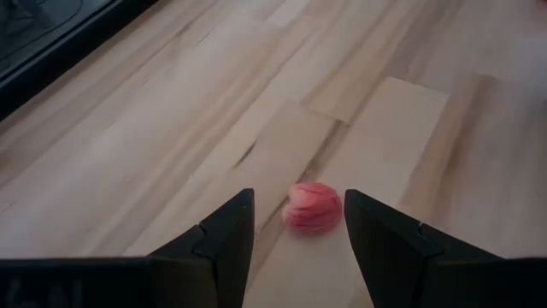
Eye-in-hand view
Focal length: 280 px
### Compute the lateral displacement of the small pink round toy fruit near (311, 210) from the center of the fingertips. In millimetres, please.
right 7 mm

### In the tool frame, what's the up/down move from the current aim to the small pink round toy fruit near (311, 210)? In millimetres, please.
down 14 mm

### The small pink round toy fruit near (311, 210): still ahead of the fingertips after they advance 10 mm in the direction they face?
a: No
b: Yes
b

